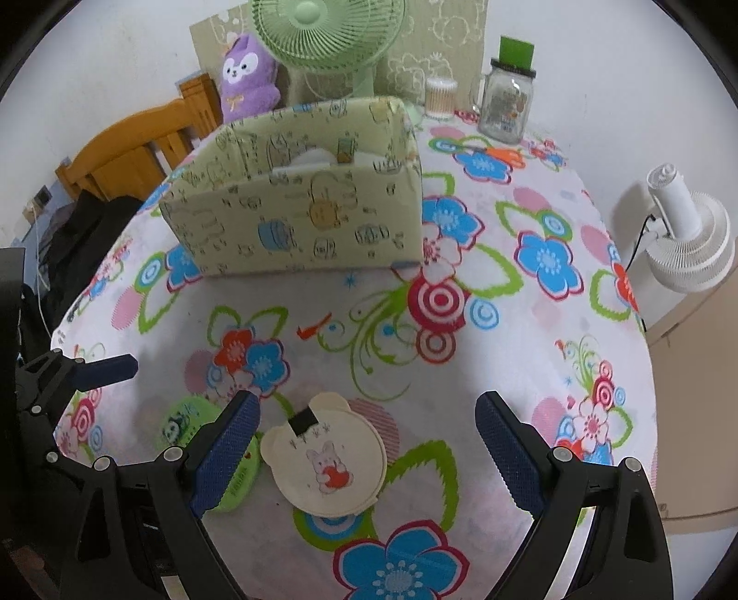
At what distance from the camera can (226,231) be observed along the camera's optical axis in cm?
19.1

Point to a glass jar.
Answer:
(505, 104)

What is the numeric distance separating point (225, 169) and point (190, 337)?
0.175 meters

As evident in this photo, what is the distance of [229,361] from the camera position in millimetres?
205

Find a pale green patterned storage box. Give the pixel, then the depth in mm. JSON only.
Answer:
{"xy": [300, 203], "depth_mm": 171}

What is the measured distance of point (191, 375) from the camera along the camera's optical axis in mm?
201

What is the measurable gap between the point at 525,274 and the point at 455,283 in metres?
0.072

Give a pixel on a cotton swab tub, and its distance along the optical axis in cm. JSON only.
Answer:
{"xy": [440, 96], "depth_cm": 36.7}

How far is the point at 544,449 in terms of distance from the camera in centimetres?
6.9

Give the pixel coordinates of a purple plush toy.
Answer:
(246,74)

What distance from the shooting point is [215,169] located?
0.224m

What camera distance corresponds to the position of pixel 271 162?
0.917 feet

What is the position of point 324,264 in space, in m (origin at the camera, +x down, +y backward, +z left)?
(-0.042, -0.227, 0.034)

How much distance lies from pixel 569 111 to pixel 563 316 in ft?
1.687

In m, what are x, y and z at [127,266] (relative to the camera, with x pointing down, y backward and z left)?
(-0.067, -0.277, 0.322)

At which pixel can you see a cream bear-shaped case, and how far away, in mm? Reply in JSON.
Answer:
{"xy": [325, 454], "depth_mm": 162}

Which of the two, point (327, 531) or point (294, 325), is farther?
point (294, 325)

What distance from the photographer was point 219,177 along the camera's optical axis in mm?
233

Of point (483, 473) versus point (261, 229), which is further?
point (261, 229)

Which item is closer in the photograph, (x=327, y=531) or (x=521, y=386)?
(x=327, y=531)

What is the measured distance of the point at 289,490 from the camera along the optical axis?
150 mm

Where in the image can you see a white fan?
(687, 235)

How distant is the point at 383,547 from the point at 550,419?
5.76 inches
